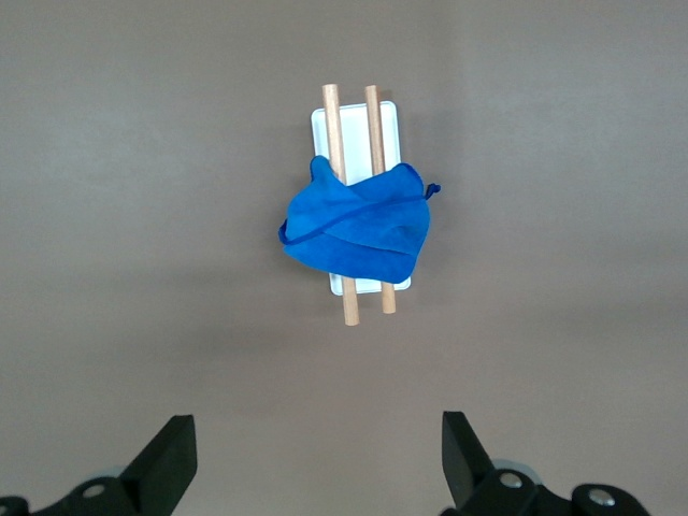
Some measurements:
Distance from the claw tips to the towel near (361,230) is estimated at 0.253 metres.
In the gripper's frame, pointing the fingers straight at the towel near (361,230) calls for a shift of 0.024 metres right and 0.072 metres up.
